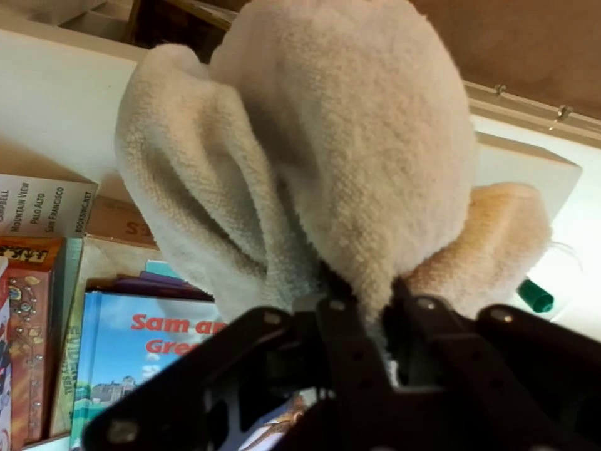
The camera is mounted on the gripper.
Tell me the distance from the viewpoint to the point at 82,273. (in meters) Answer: 0.327m or so.
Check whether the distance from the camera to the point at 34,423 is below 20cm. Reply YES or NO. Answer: NO
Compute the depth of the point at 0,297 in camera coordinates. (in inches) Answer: The camera is 11.9in from the point at 0,297.
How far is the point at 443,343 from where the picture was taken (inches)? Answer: I'd say 4.1in.
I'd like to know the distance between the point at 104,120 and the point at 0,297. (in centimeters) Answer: Looks like 14.1cm.
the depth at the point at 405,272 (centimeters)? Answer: Around 14.1cm.
